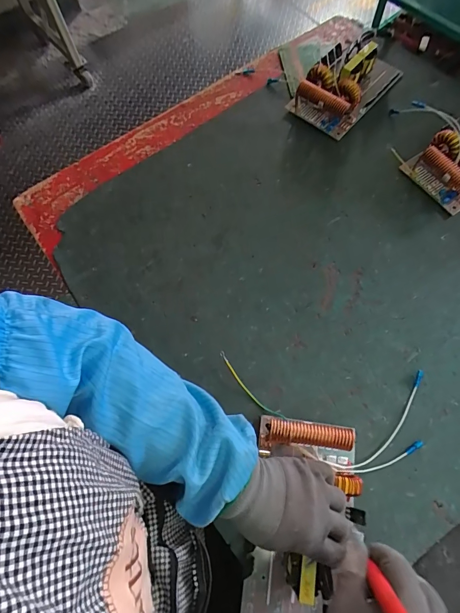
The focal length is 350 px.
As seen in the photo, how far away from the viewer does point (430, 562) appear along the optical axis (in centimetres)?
41.2

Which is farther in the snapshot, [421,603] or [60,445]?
[421,603]

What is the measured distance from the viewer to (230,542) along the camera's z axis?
415 millimetres

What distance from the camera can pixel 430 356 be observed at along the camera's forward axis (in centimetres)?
49.7

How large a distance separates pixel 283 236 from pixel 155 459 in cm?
38.6

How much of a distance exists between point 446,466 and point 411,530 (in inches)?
3.66

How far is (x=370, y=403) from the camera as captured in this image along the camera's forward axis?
0.476 m

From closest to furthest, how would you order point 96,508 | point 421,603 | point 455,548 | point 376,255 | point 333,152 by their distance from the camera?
point 96,508
point 421,603
point 455,548
point 376,255
point 333,152

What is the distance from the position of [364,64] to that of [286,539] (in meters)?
0.776

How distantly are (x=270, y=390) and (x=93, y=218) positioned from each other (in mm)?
403

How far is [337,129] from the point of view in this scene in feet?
2.071

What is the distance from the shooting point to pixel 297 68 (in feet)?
2.362

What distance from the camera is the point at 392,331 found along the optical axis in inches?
20.11

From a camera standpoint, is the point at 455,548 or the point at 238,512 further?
the point at 455,548

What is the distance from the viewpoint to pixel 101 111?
144.2 centimetres

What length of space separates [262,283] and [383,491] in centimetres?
32.0

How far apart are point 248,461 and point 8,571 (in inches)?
7.77

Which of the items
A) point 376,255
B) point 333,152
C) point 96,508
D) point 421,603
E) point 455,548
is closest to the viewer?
point 96,508

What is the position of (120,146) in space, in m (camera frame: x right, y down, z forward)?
(-0.194, -0.283, 0.614)

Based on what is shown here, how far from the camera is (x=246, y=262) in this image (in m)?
0.545

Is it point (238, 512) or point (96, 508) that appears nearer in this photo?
point (96, 508)

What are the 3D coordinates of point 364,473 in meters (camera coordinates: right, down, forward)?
(0.172, 0.213, 0.444)

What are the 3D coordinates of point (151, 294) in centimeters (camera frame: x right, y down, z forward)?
(-12.0, -1.9, 53.0)
